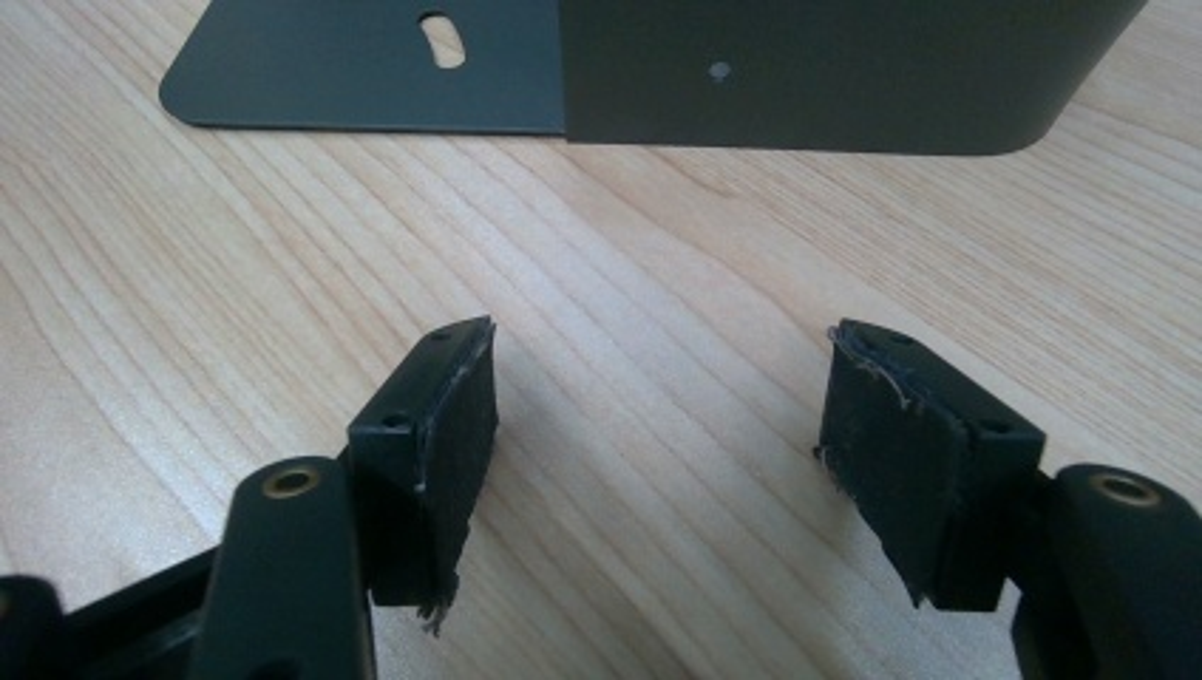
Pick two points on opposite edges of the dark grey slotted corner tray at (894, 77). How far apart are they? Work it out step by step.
Actual span ~ 21.0 cm
Edges: (165, 77), (1084, 77)
Apparent span = 1084 - 165 = 919 px
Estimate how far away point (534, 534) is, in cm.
10.0
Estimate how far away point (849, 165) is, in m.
0.14
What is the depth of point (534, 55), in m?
0.16
